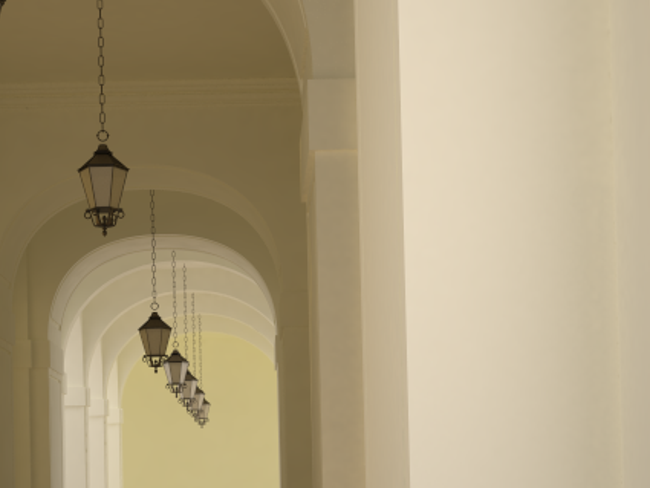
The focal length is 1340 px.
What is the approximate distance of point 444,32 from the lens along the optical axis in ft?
12.0

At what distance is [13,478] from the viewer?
17303mm

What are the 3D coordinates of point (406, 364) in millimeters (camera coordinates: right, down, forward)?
(212, 315, 3507)

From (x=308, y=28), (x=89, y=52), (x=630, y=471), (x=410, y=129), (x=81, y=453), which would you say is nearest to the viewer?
(x=630, y=471)

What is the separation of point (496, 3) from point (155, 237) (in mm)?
18135

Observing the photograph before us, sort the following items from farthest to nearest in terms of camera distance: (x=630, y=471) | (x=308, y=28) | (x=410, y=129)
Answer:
(x=308, y=28)
(x=410, y=129)
(x=630, y=471)

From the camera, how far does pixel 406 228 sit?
11.6 feet

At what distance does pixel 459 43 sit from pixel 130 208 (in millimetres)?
17973

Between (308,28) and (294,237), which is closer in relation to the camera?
(308,28)

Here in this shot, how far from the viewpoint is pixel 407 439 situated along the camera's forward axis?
3.48m

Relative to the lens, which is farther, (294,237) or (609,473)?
(294,237)

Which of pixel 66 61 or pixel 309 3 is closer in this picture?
pixel 309 3

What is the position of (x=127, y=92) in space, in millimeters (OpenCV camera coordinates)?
(-2426, -1825, 16854)

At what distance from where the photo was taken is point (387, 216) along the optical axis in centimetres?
396

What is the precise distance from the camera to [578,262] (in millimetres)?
3554

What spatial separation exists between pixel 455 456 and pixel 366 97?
1.59m

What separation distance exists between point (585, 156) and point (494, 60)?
0.34m

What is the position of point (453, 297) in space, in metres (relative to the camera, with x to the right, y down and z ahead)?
(0.33, 0.14, 3.52)

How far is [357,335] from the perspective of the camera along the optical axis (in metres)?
8.02

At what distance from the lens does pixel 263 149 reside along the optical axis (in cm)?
1694

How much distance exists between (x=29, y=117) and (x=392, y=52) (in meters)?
13.7

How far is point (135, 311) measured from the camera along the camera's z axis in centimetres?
3393

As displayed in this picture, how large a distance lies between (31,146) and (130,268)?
31.9ft
